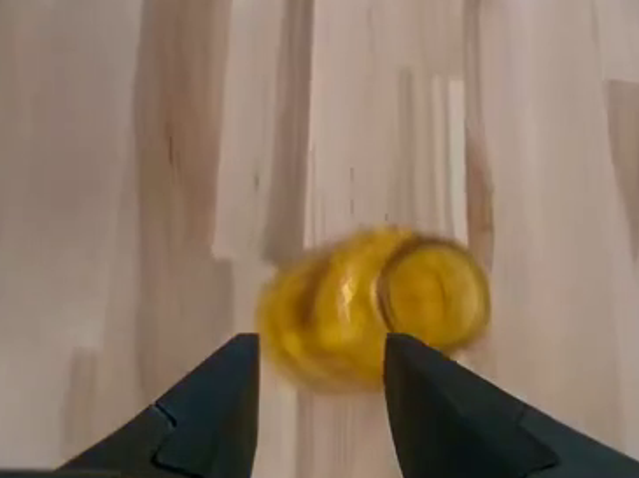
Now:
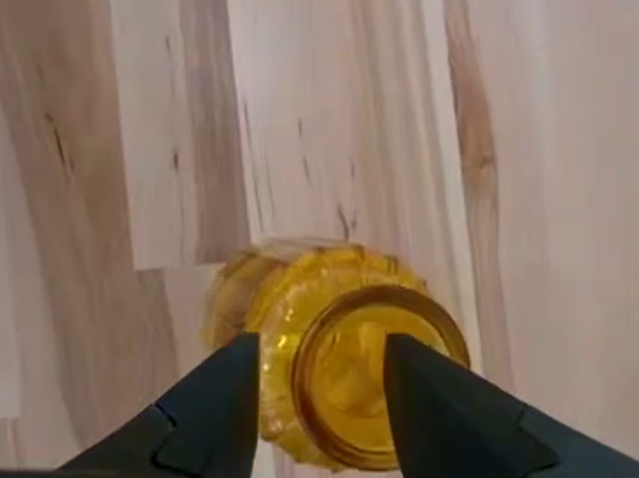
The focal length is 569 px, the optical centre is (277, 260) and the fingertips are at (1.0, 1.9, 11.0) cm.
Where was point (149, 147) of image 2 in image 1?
[238, 166]
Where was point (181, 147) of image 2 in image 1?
[262, 171]
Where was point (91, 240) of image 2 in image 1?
[181, 228]
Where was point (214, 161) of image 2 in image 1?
[285, 186]
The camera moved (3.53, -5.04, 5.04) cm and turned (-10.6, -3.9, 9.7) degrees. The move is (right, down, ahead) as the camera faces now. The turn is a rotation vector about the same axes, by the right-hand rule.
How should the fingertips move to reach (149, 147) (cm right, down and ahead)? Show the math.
In image 1: (238, 166)
Lens distortion: small
Corrected for the turn = (238, 166) rotated by (10.6, 3.9, -9.7) degrees = (251, 59)
Parallax in x = 251 - 149 = 102 px
Pixels from centre = 251 - 277 = -26 px
Depth = (focal length · move right - pixels from centre · move ahead) / parallax = (569 · 3.53 - (-26) · 5.04) / 102 = (2008.57 - (-131.04)) / 102 = 2139.61 / 102 = 21.0 cm
Right of the camera = (x - centre x) · depth / focal length = (149 - 277) · 21.0 / 569 = -4.7 cm
Down from the camera = (y - centre y) · depth / focal length = (147 - 260) · 21.0 / 569 = -4.2 cm
From the fingertips = (right, down, depth) - fingertips = (-4.7, -4.2, 21.0) - (1.0, 1.9, 11.0) = (-5.7, -6.1, 10.0) cm
Is that point where the fingertips would close? no
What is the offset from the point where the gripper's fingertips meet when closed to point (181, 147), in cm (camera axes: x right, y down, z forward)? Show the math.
In image 1: (262, 171)
Lens distortion: small
Corrected for the turn = (262, 171) rotated by (10.6, 3.9, -9.7) degrees = (276, 60)
Parallax in x = 276 - 181 = 95 px
Pixels from centre = 276 - 277 = -1 px
Depth = (focal length · move right - pixels from centre · move ahead) / parallax = (569 · 3.53 - (-1) · 5.04) / 95 = (2008.57 - (-5.04)) / 95 = 2013.61 / 95 = 21.2 cm
Right of the camera = (x - centre x) · depth / focal length = (181 - 277) · 21.2 / 569 = -3.6 cm
Down from the camera = (y - centre y) · depth / focal length = (147 - 260) · 21.2 / 569 = -4.2 cm
From the fingertips = (right, down, depth) - fingertips = (-3.6, -4.2, 21.2) - (1.0, 1.9, 11.0) = (-4.6, -6.1, 10.2) cm
Is that point where the fingertips would close? no
